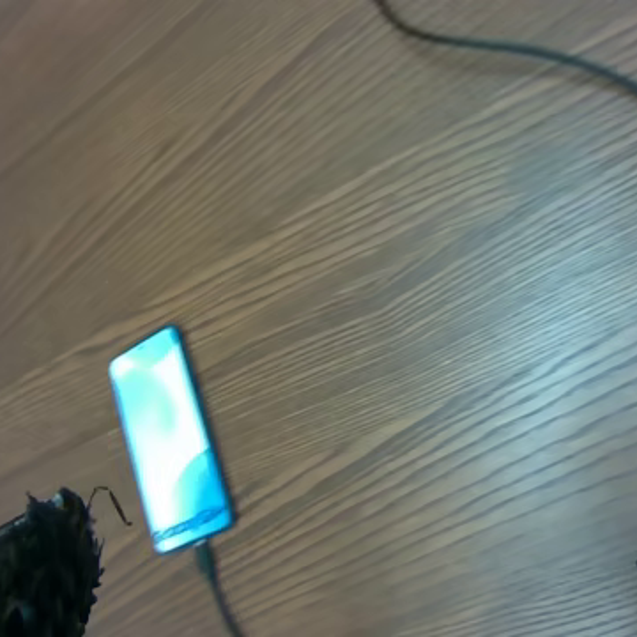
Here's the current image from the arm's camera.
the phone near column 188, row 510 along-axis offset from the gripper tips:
24.9 centimetres.
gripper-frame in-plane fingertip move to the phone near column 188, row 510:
Left by 14.6 centimetres, then down by 23.2 centimetres.
